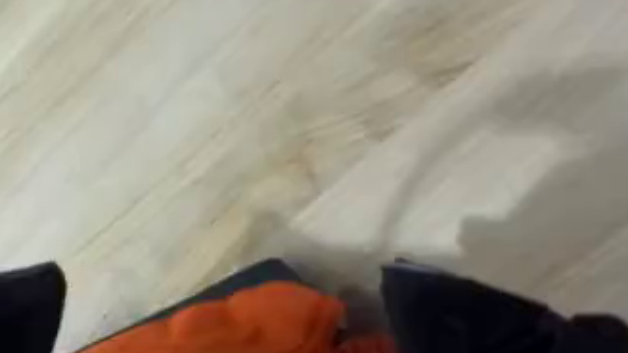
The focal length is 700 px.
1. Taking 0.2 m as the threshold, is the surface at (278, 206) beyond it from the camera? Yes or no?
yes
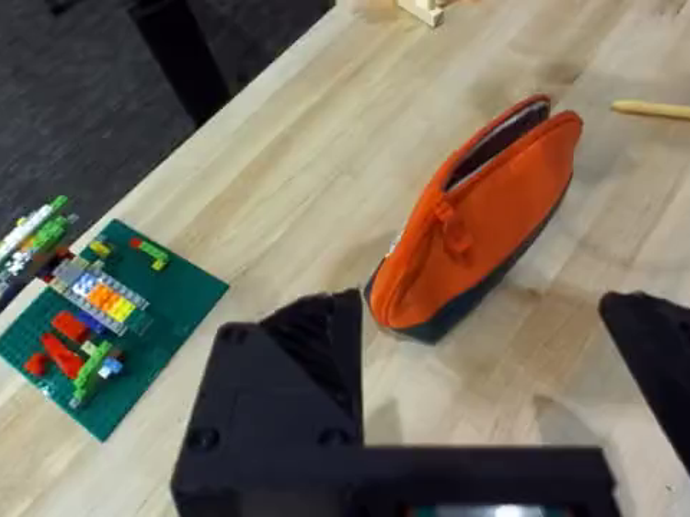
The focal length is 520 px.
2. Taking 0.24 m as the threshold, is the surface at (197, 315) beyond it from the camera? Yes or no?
yes
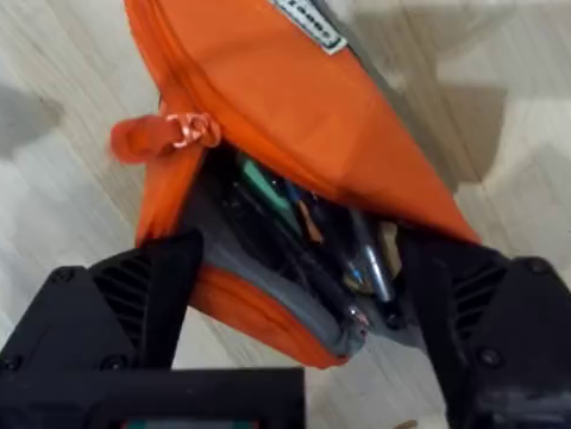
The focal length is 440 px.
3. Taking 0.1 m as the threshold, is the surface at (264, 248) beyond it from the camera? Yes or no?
yes
